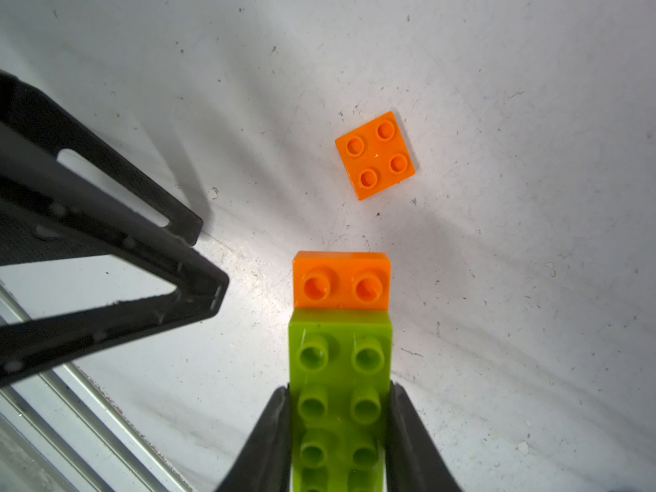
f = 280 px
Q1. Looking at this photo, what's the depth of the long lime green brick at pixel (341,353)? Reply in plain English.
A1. Somewhere near 0.082 m.

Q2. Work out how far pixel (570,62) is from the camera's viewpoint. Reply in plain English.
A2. That's 0.135 m.

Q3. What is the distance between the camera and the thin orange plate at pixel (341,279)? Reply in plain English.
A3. About 0.089 m.

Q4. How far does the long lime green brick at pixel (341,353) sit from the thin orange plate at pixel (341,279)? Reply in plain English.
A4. It comes to 0.021 m.

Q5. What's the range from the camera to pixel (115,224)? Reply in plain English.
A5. 0.069 m, roughly.

